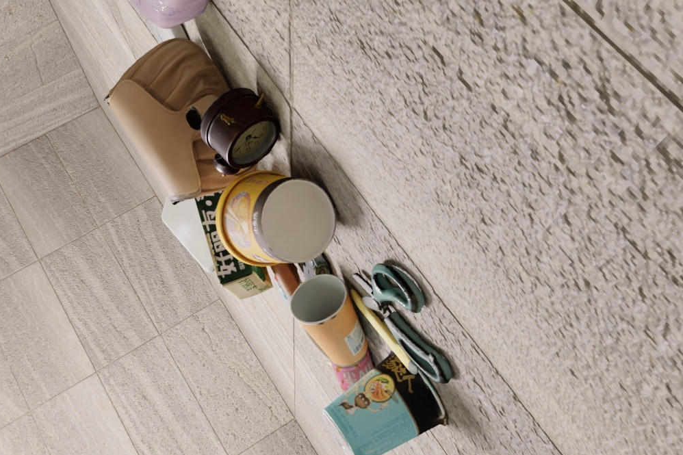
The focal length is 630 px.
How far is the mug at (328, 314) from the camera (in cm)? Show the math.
Edges: (309, 278), (352, 365)
Real size ≈ 13.0 cm
Apparent size = √((352 - 309)² + (365 - 278)²) = 97 px
Distance = focal length · real size / apparent size = 630 · 13.0 / 97 = 84.4 cm
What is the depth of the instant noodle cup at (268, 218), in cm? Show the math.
Edges: (216, 218), (335, 218)
Real size ≈ 13.9 cm
Apparent size = 335 - 216 = 119 px
Distance = focal length · real size / apparent size = 630 · 13.9 / 119 = 73.6 cm
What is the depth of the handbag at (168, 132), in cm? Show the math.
Edges: (139, 57), (225, 187)
Real size ≈ 20.3 cm
Apparent size = √((225 - 139)² + (187 - 57)²) = 156 px
Distance = focal length · real size / apparent size = 630 · 20.3 / 156 = 82.0 cm
